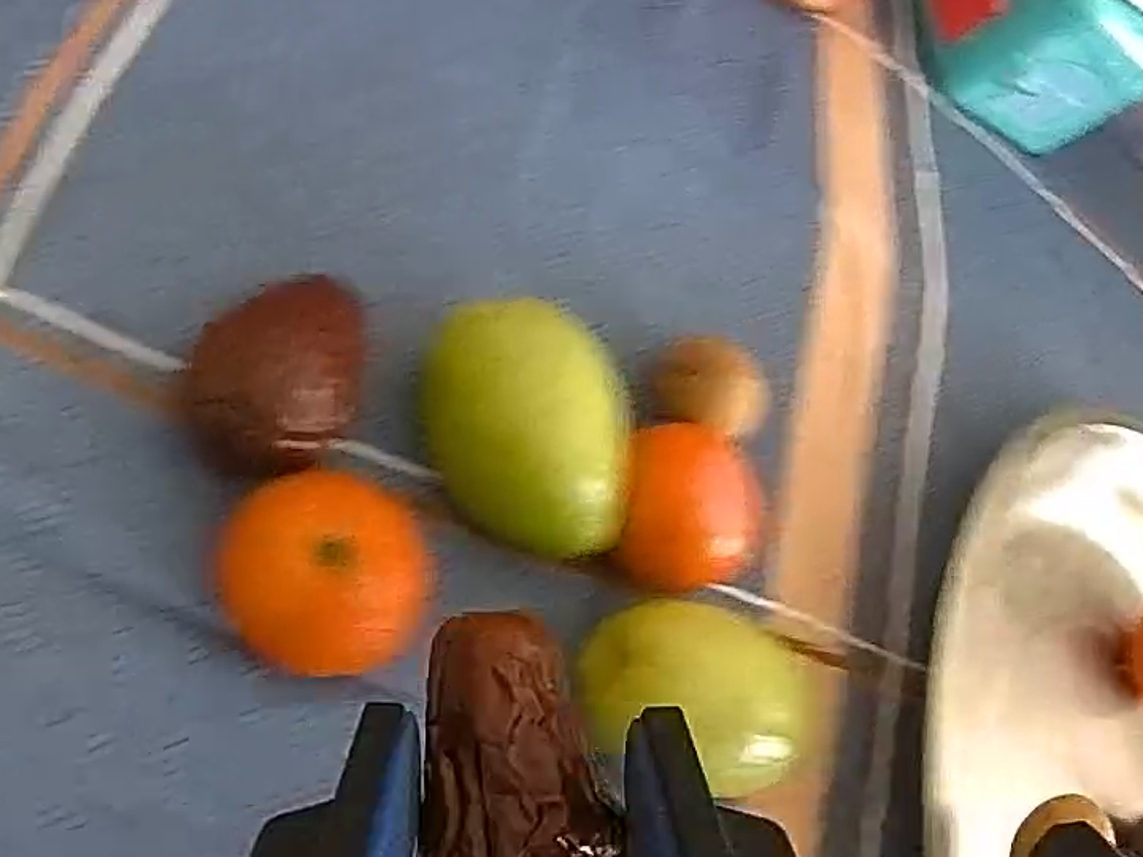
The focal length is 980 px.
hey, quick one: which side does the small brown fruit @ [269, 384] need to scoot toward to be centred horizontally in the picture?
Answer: Right
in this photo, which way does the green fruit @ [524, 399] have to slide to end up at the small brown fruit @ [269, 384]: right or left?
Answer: Left
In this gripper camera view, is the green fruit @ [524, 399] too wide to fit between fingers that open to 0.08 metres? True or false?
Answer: False
